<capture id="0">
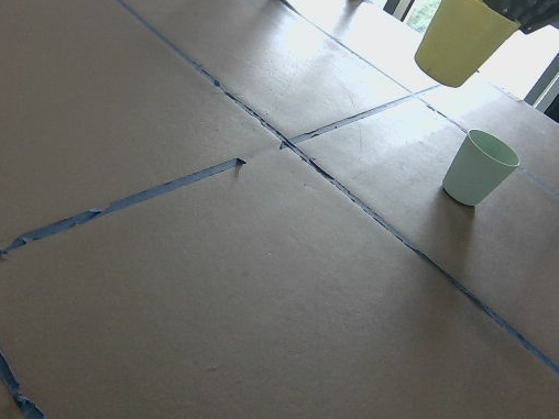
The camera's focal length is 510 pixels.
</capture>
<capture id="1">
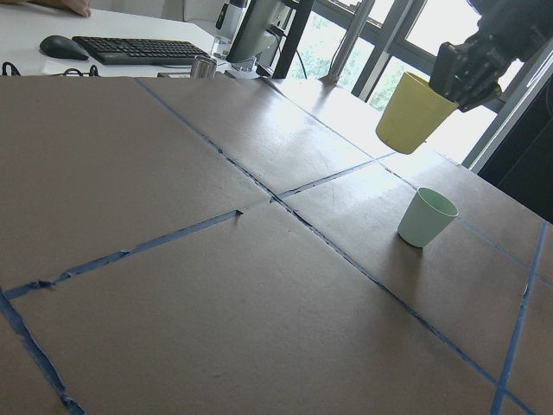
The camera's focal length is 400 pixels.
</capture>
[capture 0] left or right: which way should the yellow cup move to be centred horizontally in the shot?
Left
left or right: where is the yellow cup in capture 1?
Right
